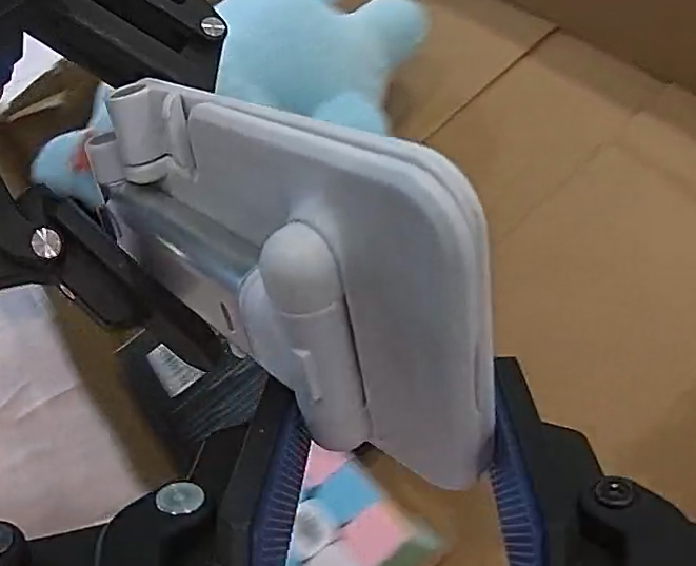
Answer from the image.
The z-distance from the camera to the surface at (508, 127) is 34.9 cm.
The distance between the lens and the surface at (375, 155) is 9.1 cm.
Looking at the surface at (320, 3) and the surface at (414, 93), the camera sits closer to the surface at (320, 3).
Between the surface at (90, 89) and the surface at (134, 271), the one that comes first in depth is the surface at (134, 271).
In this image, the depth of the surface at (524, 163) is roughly 33.6 cm.
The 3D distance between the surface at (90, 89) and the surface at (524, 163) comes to 26.4 cm.
